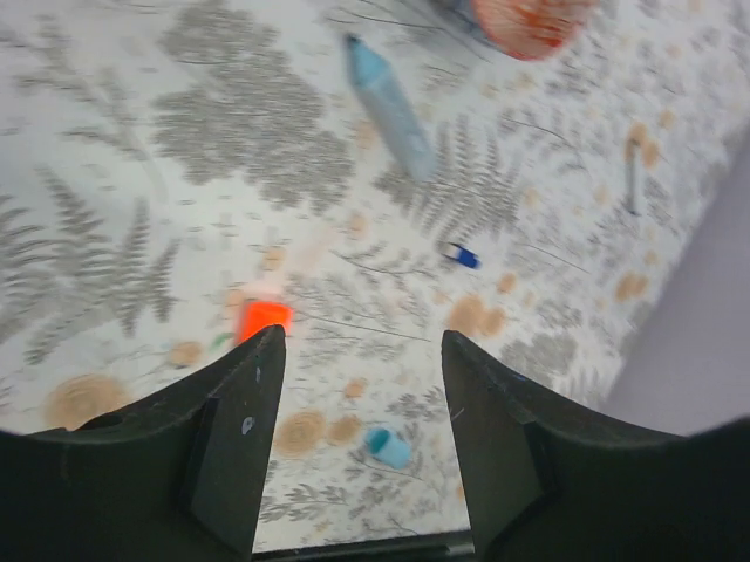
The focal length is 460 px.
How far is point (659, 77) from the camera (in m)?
0.45
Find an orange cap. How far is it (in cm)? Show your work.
Location: (259, 315)
Endpoints: (240, 322), (291, 322)
Span in the image = 291 - 240 = 51 px
Physical span ~ 3.1 cm
Depth = focal length * physical span / span in the image = 460 * 3.1 / 51 = 28.0 cm
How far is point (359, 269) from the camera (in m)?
0.32
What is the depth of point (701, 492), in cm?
3.9
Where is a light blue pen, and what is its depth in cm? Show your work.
Location: (383, 100)
Endpoints: (350, 35), (425, 180)
Span in the image = sqrt((425 - 350)**2 + (180 - 35)**2) = 163 px
Physical span ~ 10.1 cm
Depth = focal length * physical span / span in the image = 460 * 10.1 / 163 = 28.5 cm
